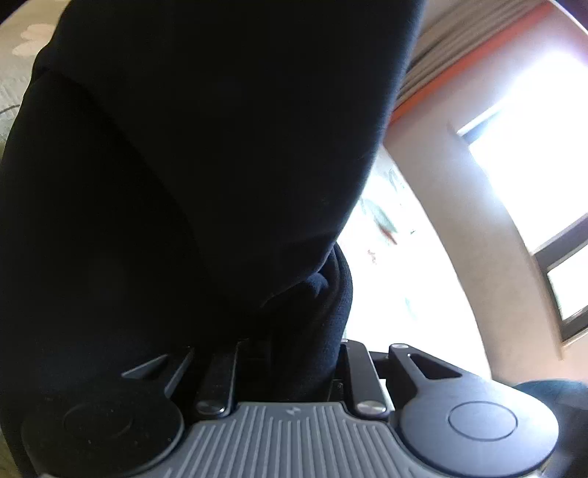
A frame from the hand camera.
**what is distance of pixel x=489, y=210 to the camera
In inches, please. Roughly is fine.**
around 52 inches

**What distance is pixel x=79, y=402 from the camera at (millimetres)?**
around 48 millimetres

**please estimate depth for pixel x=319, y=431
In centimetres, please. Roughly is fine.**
around 5 centimetres

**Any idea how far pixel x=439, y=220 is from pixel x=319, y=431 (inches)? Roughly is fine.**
around 69 inches

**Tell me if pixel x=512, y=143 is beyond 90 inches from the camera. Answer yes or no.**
no

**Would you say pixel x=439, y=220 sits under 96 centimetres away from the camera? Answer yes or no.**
no

